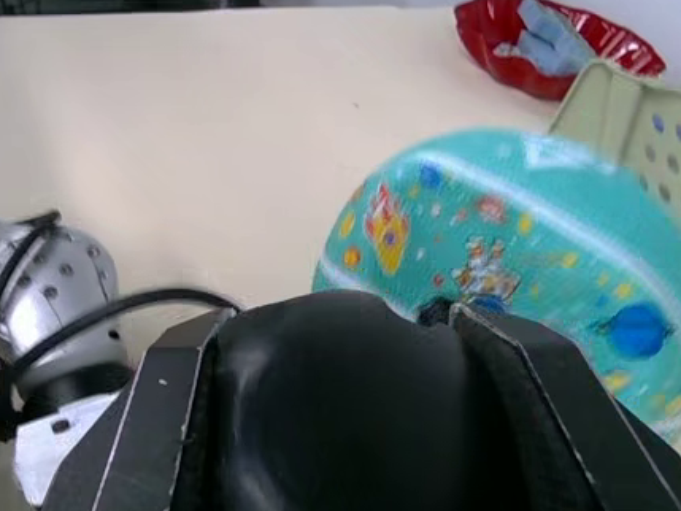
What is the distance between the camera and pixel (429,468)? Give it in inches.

about 2.7 in

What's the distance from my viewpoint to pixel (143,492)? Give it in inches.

about 2.2 in

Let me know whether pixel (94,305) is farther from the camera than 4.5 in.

yes

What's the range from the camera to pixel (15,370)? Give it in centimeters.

about 21.4 cm

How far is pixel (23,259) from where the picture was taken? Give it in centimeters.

about 24.7 cm

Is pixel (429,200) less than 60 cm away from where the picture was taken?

yes

